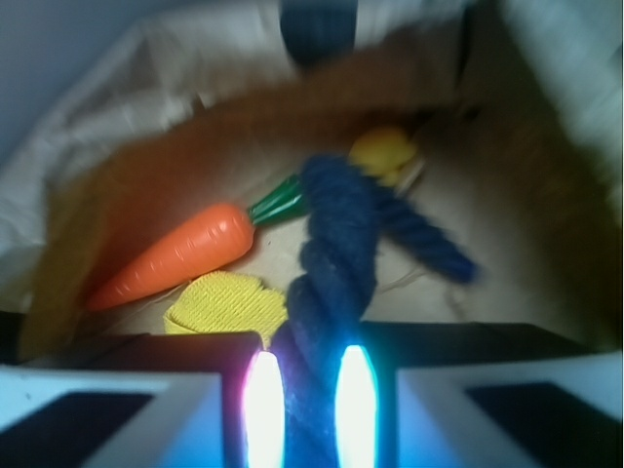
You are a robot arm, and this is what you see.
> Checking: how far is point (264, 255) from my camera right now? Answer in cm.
Around 16.6 centimetres.
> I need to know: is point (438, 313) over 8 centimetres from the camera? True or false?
True
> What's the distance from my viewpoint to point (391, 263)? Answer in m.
0.163 metres or so.
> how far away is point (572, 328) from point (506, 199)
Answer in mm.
71 millimetres or so.
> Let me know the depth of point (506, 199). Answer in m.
0.154 metres or so.
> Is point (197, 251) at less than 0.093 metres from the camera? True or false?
False
